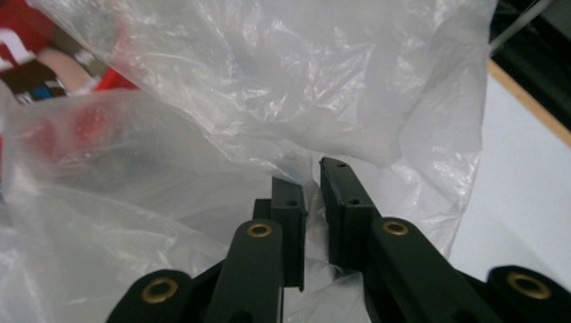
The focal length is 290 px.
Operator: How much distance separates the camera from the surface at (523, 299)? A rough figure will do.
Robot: 2 inches
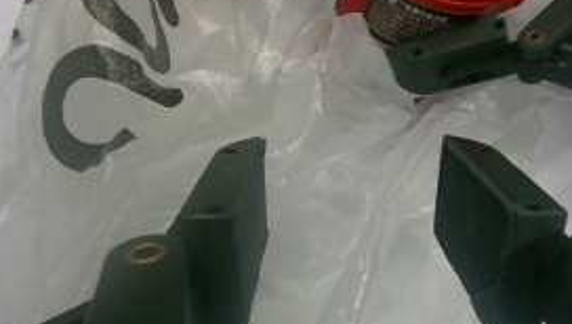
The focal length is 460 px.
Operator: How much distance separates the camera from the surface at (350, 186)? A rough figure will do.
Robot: 7 inches
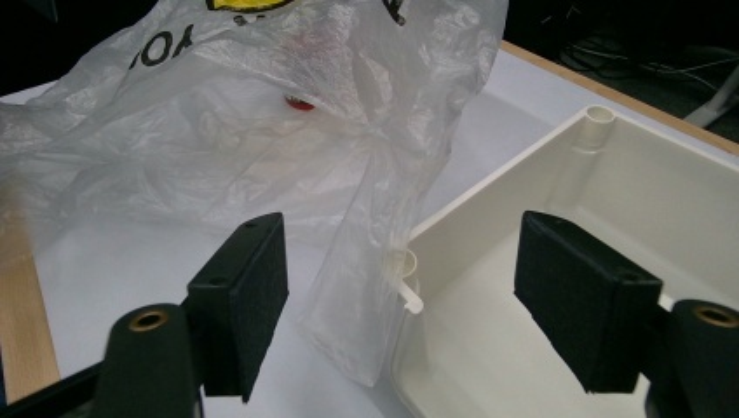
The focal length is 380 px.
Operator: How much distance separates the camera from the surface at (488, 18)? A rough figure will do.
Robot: 9 inches
